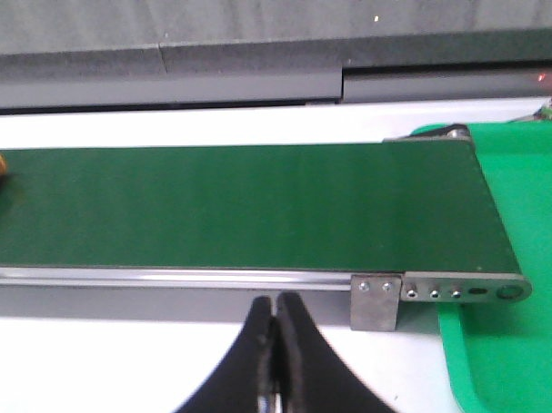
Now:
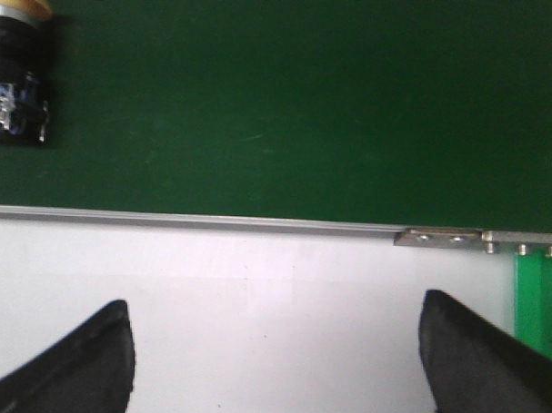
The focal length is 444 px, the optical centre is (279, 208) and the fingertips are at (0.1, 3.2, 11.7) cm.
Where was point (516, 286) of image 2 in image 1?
[444, 352]
